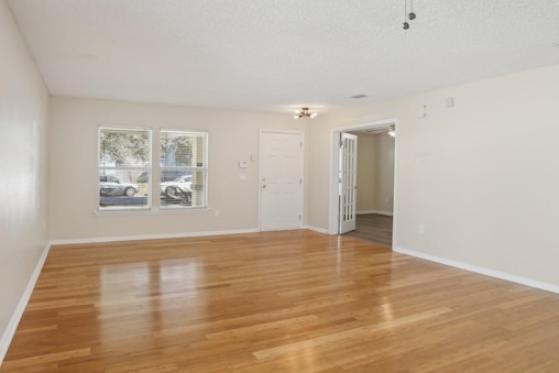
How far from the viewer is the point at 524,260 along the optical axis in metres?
4.22

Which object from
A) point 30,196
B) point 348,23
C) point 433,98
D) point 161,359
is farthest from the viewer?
point 433,98

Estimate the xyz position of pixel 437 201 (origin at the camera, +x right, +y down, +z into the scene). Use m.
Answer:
(2.19, 0.21, 5.10)

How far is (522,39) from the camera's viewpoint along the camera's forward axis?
3.19 metres

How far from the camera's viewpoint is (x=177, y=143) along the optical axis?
20.6ft

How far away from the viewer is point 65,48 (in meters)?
3.28

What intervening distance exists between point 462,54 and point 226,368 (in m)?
3.53

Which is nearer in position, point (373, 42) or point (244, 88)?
point (373, 42)

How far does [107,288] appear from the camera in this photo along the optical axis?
139 inches

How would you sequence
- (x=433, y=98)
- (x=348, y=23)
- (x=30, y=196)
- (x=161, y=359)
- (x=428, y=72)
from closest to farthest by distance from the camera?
(x=161, y=359), (x=348, y=23), (x=30, y=196), (x=428, y=72), (x=433, y=98)

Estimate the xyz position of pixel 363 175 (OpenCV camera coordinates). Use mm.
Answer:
(2375, -326, 10242)

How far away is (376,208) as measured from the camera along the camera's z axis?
10.5m

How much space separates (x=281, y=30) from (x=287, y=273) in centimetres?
275

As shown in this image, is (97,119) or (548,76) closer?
(548,76)

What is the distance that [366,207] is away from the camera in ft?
33.9

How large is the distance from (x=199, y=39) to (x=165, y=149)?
11.2ft

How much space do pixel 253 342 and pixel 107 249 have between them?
363 centimetres

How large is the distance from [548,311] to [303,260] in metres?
2.62

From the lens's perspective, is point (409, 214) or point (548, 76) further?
point (409, 214)

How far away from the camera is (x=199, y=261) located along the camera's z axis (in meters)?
4.72

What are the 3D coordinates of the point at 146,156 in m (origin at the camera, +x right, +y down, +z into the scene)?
(-2.35, -0.53, 6.02)

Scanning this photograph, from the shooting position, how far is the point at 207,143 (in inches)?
256

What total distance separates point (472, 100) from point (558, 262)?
2.07m
